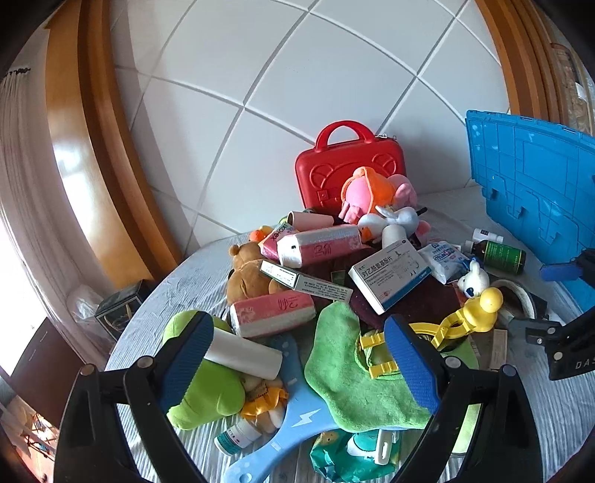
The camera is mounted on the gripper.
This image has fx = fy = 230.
Range to the surface at (234,79), in mm? Digits only.

564

Range to the surface at (239,390), in mm? Digits only.

251

Range to the surface at (260,287), in mm? Digits only.

376

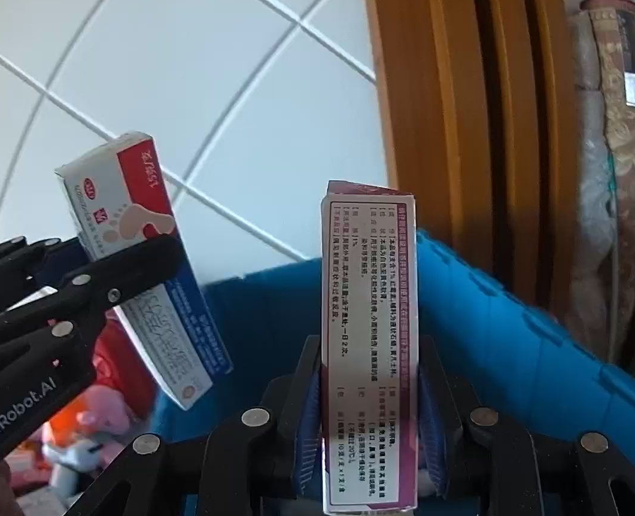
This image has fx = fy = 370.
Range to the surface at (609,52), in mm? Digits only.

649

Range to the surface at (295,413), in mm? Digits only.

81

Range to the surface at (448,224), in mm? Digits only.

763

